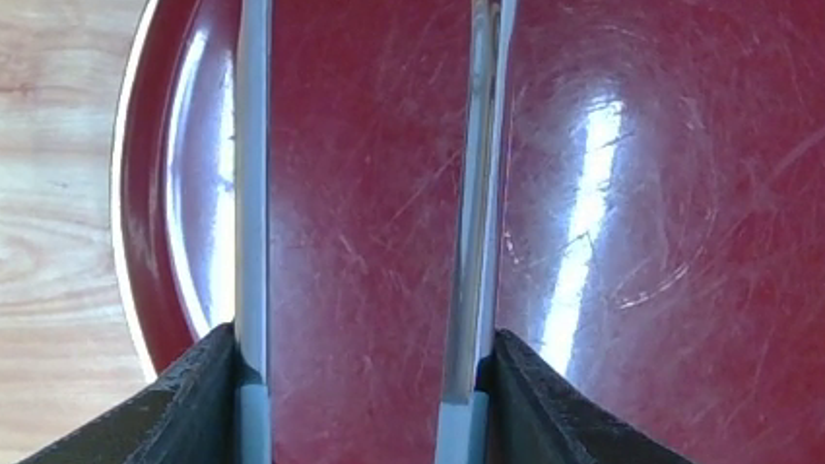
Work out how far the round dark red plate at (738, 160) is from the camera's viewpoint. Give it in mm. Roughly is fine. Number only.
268

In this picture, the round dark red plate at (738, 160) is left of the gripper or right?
right

